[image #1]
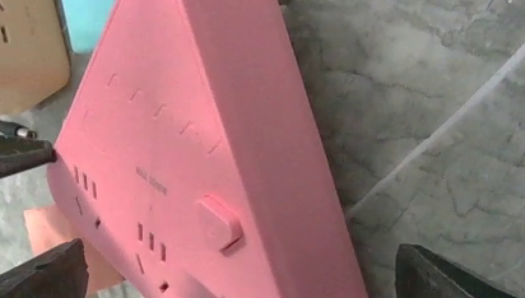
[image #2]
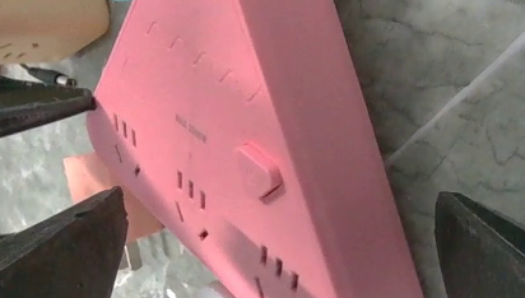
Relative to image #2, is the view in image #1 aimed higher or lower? Higher.
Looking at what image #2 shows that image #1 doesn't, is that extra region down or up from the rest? Down.
